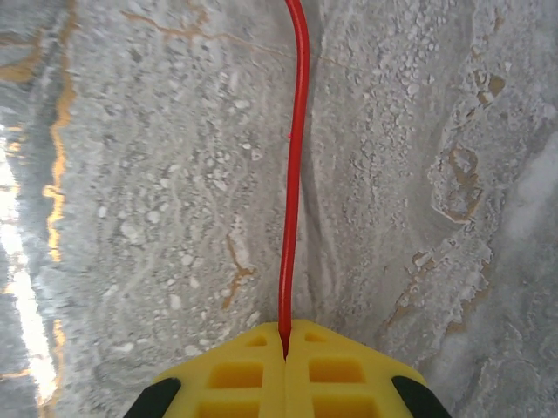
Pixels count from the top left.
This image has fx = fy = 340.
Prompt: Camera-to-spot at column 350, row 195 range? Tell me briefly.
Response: Roughly 3.8 inches from the viewpoint.

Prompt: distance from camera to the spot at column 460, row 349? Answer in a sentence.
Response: It's roughly 4.2 inches from the lens.

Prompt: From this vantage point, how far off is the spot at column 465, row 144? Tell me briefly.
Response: Depth: 3.8 inches.

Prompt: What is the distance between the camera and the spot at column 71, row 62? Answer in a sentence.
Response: That's 3.3 inches.

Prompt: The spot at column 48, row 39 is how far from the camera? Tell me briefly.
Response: 3.3 inches.

